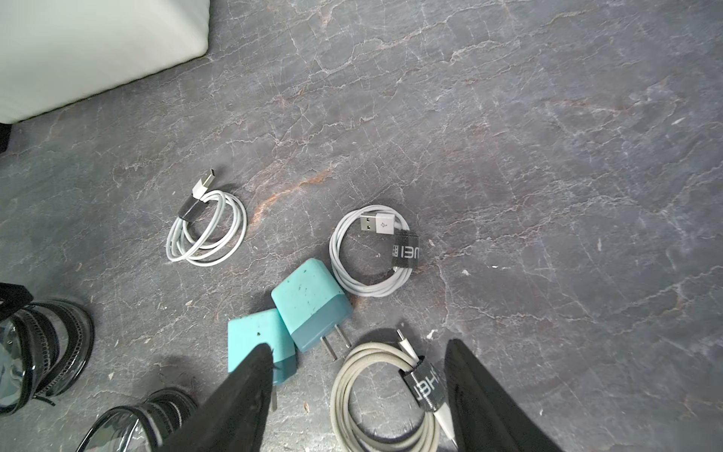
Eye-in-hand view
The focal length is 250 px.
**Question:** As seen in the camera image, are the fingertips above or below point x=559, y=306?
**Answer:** below

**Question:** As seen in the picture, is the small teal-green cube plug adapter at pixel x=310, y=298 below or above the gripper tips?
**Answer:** above

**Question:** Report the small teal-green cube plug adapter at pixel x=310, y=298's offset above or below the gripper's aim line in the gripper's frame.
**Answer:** 34 millimeters down

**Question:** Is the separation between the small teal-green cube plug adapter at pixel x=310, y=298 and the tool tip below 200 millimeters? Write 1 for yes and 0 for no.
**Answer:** 1

